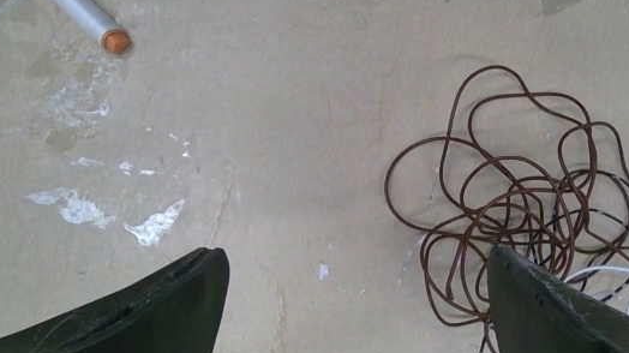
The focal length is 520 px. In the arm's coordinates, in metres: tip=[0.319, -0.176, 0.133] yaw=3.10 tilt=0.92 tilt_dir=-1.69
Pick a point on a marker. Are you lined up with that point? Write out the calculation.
Marker: pixel (87, 13)
Spot straight below the gripper: (342, 239)
Offset right in the image ≈ -0.125 m
Offset up in the image ≈ 0.108 m
Image right, in the arm's axes = (cos(yaw), sin(yaw)) = (cos(3.10), sin(3.10)) = (-0.999, 0.042)
Image up, in the arm's axes = (-sin(yaw), cos(yaw)) = (-0.042, -0.999)
Move = offset right * image right + offset up * image up = -0.125 * (-0.999, 0.042) + 0.108 * (-0.042, -0.999) = (0.120, -0.113) m
New position = tip + move = (0.319, -0.176) + (0.120, -0.113) = (0.439, -0.289) m
Distance to move = sqrt(0.120^2 + (-0.113)^2) = 0.165 m
Lined up (within 0.02 m)? 0.165 >= 0.02, so no
